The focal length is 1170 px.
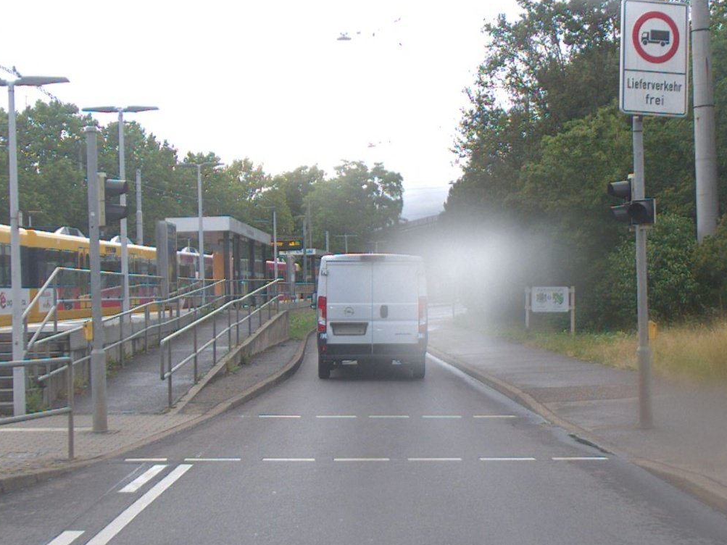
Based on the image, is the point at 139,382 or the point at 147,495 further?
the point at 139,382

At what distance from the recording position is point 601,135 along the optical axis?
32.4 m

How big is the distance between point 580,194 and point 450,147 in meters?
10.9

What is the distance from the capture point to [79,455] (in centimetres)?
1063

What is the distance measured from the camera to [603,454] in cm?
1090

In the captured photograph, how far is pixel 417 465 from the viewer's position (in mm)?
10127

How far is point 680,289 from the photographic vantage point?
2886cm

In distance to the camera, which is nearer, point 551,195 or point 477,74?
point 551,195

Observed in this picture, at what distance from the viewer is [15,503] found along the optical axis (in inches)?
330

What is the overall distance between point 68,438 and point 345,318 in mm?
9007

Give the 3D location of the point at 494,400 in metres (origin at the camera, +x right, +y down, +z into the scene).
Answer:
(1.86, 1.73, 16.52)

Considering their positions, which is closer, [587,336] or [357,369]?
[357,369]

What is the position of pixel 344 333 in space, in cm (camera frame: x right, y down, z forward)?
(-33, 102, 2062)

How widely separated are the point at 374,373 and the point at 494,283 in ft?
74.4

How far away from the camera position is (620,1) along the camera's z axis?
13.2 meters

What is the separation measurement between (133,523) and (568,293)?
25.2 metres

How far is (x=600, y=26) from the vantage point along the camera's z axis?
43.5 feet

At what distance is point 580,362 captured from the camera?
70.1 ft

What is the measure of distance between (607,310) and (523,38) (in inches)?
529

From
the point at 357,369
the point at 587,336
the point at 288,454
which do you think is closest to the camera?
the point at 288,454

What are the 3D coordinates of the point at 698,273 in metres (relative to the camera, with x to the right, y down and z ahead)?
(8.15, 0.02, 28.23)

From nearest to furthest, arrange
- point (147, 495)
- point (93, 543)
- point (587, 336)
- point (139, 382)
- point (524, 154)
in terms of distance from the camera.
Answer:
point (93, 543), point (147, 495), point (139, 382), point (587, 336), point (524, 154)

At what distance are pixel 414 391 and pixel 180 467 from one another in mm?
8229
